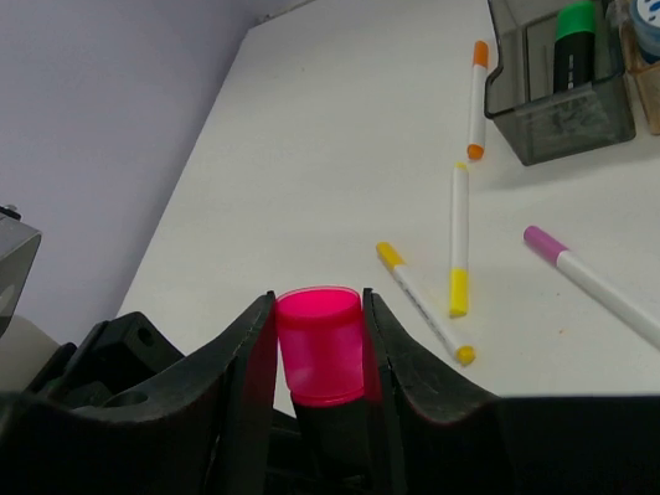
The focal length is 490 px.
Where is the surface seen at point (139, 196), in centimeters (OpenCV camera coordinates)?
(-25.8, -6.9, 66.8)

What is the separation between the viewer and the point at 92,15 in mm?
613

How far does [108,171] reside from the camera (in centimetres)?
63.5

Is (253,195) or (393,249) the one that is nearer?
(393,249)

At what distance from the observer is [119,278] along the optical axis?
2.133ft

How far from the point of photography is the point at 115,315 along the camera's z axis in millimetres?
647

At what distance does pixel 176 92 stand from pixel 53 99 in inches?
6.63

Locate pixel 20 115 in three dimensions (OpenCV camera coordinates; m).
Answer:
(-0.352, -0.150, 0.558)

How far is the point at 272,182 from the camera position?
0.539 m

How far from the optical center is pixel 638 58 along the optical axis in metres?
0.265

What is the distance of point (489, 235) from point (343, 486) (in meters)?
0.225

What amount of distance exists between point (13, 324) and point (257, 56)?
2.059 ft

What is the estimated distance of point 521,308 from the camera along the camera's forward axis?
30.7 cm

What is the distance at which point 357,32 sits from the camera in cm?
56.7

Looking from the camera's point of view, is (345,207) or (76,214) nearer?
(345,207)

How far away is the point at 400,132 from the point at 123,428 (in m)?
0.431

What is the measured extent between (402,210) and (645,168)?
0.571 feet

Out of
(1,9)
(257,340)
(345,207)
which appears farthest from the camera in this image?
(1,9)

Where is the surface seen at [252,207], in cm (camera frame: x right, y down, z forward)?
(-8.5, -4.4, 54.0)

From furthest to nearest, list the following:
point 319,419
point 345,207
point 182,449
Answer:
1. point 345,207
2. point 319,419
3. point 182,449

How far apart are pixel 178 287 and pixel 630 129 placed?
461 mm

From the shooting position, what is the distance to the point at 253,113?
635 millimetres

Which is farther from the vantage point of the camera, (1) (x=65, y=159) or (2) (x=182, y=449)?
(1) (x=65, y=159)
